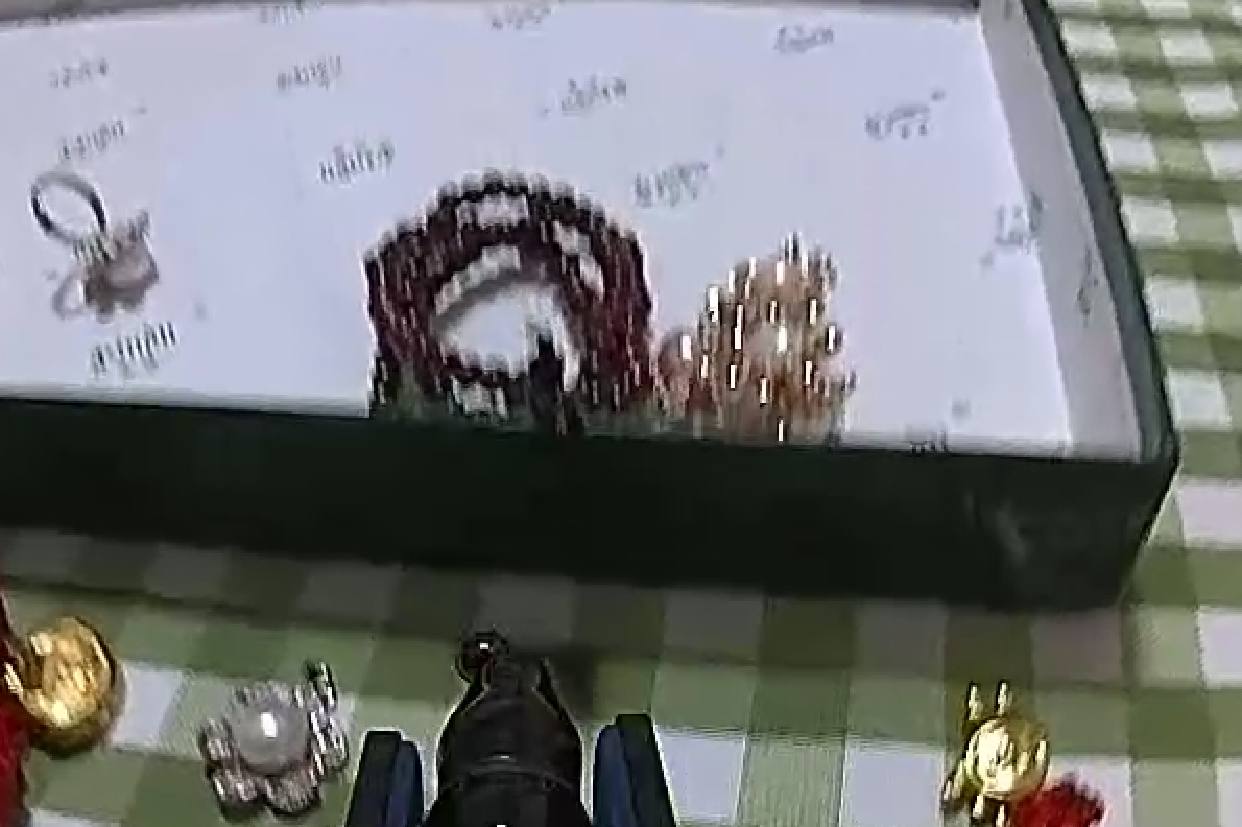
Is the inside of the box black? No, it's white with gray writing
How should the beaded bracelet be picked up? Gently, without pulling the beads
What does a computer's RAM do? Temporarily holds data in use
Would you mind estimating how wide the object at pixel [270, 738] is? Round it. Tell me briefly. roughly 0.02 metres
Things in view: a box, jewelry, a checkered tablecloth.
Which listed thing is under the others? Tablecloth
